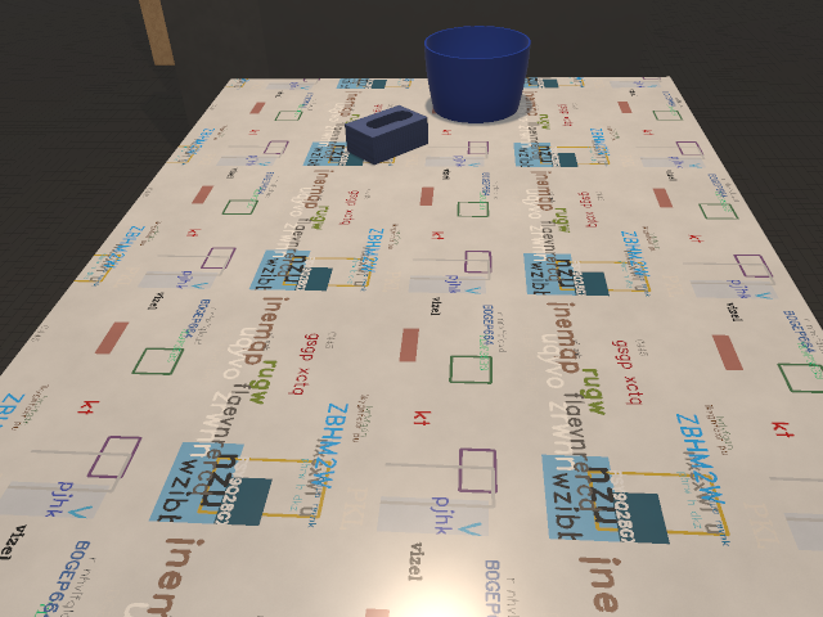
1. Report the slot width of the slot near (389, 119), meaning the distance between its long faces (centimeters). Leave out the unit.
2.8
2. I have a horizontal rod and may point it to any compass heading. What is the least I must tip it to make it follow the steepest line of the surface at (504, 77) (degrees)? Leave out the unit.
85
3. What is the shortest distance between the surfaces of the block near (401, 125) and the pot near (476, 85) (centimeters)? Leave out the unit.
6.4
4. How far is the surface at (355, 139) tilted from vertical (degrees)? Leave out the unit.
0
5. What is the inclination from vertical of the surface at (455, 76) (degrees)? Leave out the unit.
5
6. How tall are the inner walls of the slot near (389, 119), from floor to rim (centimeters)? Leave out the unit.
1.3
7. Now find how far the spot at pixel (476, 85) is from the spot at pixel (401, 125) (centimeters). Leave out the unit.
12.4
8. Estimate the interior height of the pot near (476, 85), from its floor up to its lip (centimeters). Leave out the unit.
8.4
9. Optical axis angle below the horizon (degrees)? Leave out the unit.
37
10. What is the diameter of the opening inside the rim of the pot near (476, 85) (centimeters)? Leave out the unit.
13.7
